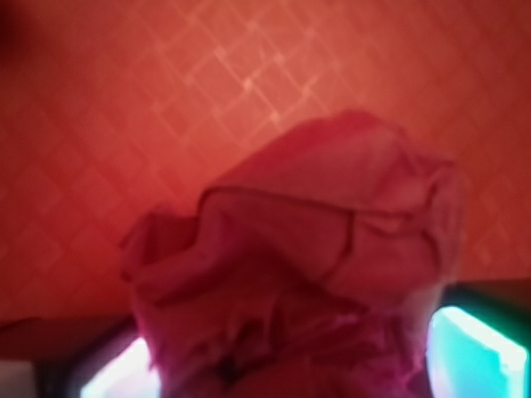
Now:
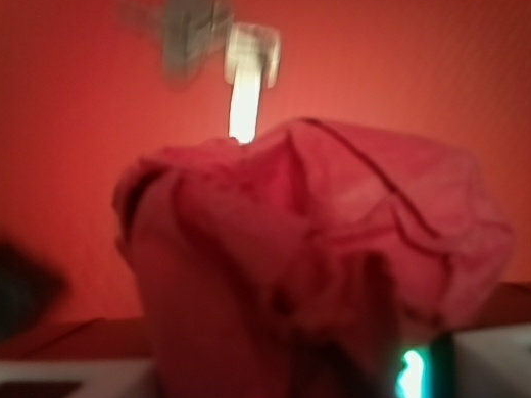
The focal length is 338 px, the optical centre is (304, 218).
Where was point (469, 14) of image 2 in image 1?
out of view
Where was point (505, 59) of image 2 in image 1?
out of view
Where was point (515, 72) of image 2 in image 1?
out of view
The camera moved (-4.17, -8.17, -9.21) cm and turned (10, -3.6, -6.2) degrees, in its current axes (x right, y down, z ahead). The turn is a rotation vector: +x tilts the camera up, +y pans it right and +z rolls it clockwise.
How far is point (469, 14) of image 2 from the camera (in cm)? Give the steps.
Same point in image 1: out of view, so can't triangulate
Depth: about 17.3 cm
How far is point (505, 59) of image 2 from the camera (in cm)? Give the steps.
Same point in image 1: out of view, so can't triangulate
Depth: about 17.3 cm
